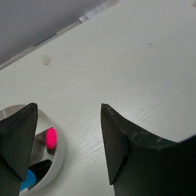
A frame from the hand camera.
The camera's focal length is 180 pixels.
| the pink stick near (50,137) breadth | 1.9 cm |
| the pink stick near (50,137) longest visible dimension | 3.5 cm |
